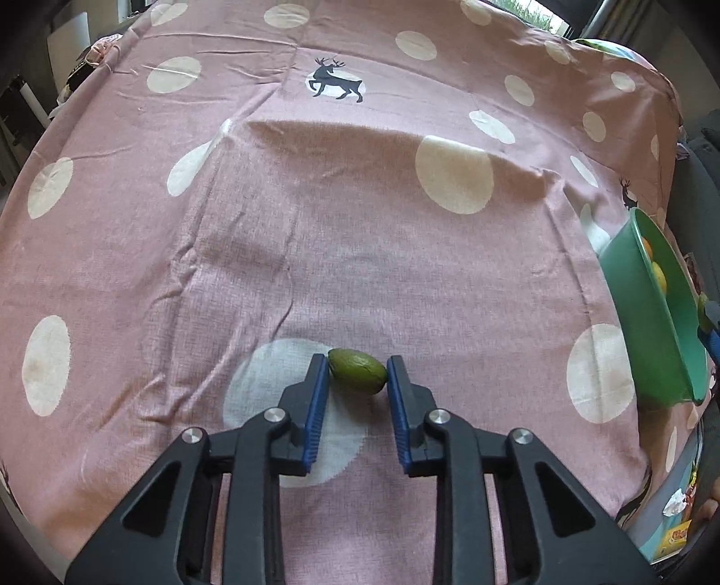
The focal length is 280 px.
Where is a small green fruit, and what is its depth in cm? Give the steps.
Position in the image: (358, 370)
Opposite edges: (349, 388), (363, 352)
Size in the image = sqrt((363 - 349)^2 + (388 - 352)^2) = 39 px
Real size: about 1.6 cm
Depth = focal length * real size / size in the image = 280 * 1.6 / 39 = 11.5 cm
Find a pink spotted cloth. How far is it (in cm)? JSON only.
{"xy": [216, 216], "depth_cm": 12.0}
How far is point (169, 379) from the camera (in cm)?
8.4
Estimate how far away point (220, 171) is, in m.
0.13
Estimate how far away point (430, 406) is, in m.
0.09
